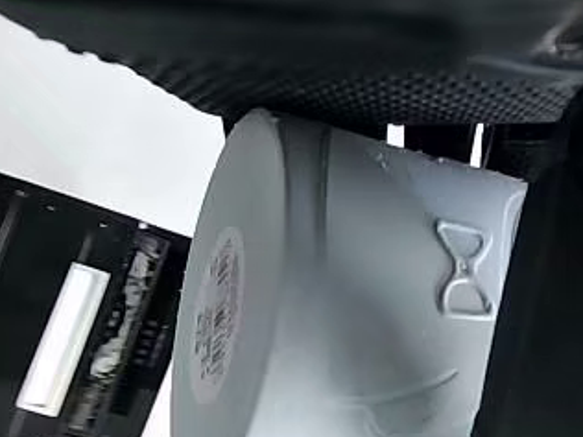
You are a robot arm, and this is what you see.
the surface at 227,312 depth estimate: 8.4 cm.
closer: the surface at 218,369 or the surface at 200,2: The surface at 200,2.
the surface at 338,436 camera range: 7.1 cm.
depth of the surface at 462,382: 7.2 cm.
